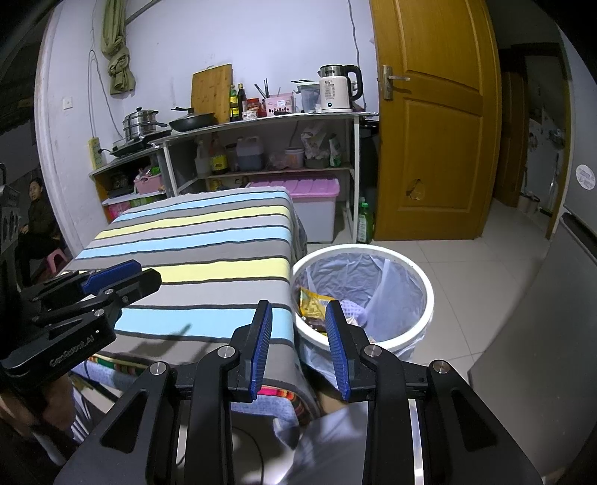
(1) From the camera, how far is the trash at pixel (x=317, y=304) in cm? A rough figure will do.
Solution: 39 cm
(2) need distance the wooden door at pixel (x=437, y=123) to the pan at pixel (x=194, y=121)
I need it in cm. A rough figure will do.
Solution: 131 cm
(3) Along the camera's viewing axis, how much farther is the shelf at pixel (x=261, y=121) than the kettle at pixel (x=338, y=90) in cm? A rough figure will do.
Solution: 15 cm
